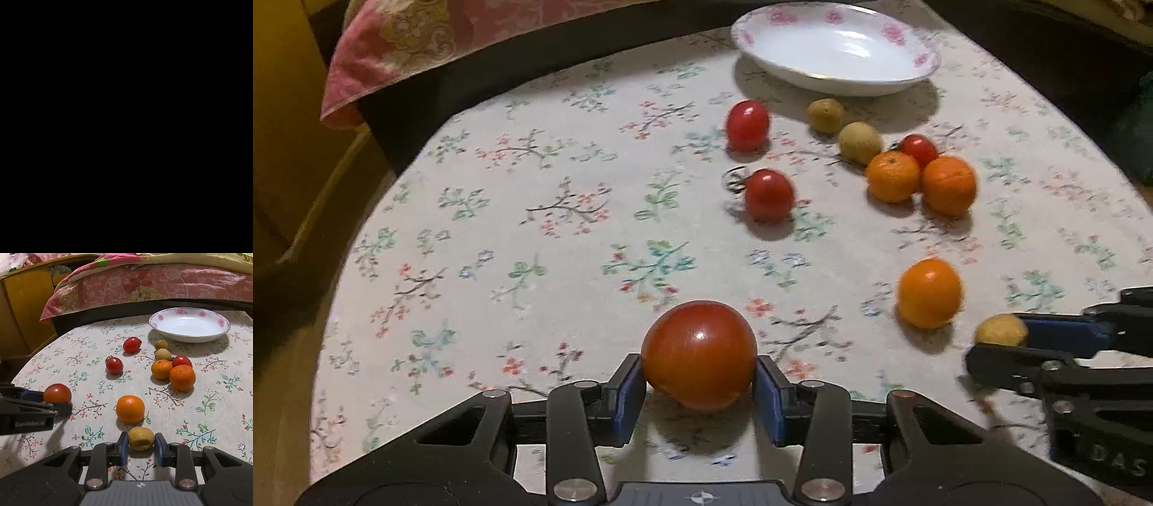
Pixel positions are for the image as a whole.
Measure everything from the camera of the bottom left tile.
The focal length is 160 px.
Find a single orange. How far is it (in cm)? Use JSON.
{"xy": [130, 408], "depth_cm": 18.0}
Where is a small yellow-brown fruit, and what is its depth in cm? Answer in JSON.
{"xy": [141, 438], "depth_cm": 14.0}
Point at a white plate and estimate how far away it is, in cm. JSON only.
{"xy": [221, 323], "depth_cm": 30.3}
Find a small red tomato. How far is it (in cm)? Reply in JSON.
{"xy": [182, 361], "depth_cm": 22.5}
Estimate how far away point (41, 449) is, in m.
0.182
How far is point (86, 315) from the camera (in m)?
0.448
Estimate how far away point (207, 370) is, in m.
0.240
